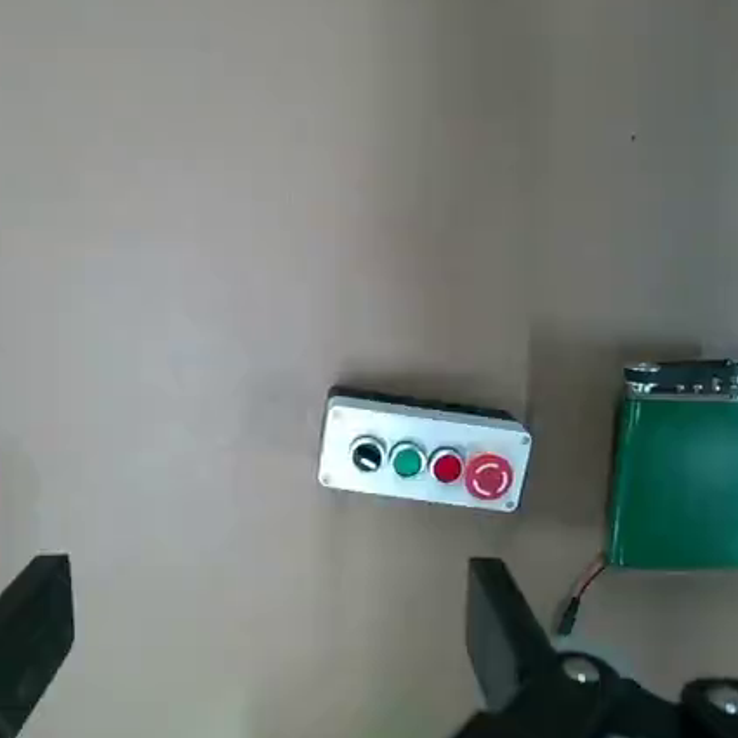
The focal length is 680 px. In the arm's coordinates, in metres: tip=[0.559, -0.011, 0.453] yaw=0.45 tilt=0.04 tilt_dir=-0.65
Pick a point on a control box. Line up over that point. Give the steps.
Control box: pixel (428, 452)
Where the gripper would land: (299, 323)
Error right in the picture ≈ 0.106 m
Error up in the picture ≈ -0.099 m
Picture right, in the arm's axes = (cos(yaw), sin(yaw)) = (cos(0.45), sin(0.45)) = (0.900, 0.435)
Picture up, in the arm's axes = (-sin(yaw), cos(yaw)) = (-0.435, 0.900)
Move = error right × picture right + error up × picture up = 0.106 × (0.900, 0.435) + (-0.099) × (-0.435, 0.900) = (0.138, -0.043) m
Goal = tip + move = (0.559, -0.011) + (0.138, -0.043) = (0.697, -0.054) m
Distance to move = √(0.138² + (-0.043)²) = 0.145 m
Lined up already (within 0.02 m)? 0.145 ≥ 0.02, so no
